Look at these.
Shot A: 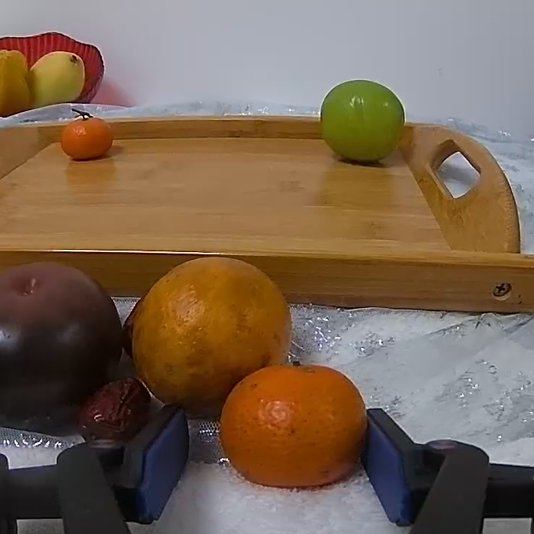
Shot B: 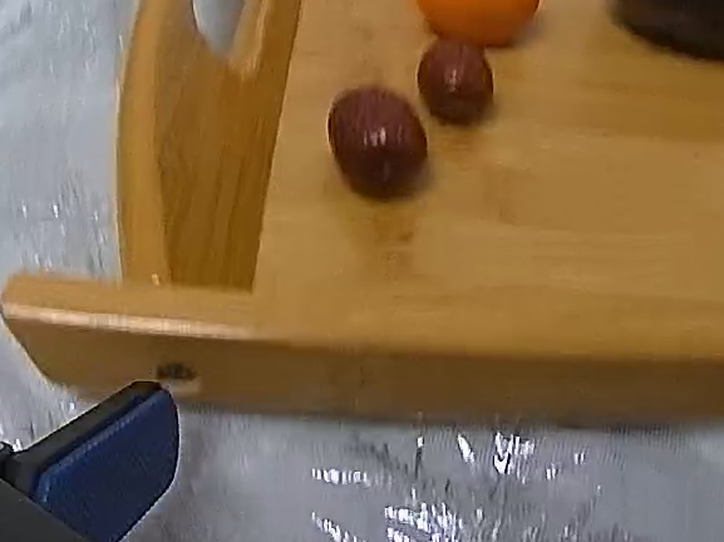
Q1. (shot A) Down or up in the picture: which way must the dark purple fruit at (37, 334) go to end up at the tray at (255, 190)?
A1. Up

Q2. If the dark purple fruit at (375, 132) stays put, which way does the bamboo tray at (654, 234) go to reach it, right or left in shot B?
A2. Left

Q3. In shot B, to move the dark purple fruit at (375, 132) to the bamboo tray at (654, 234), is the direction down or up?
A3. Down

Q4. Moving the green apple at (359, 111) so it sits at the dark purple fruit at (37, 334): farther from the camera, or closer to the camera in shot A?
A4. Closer

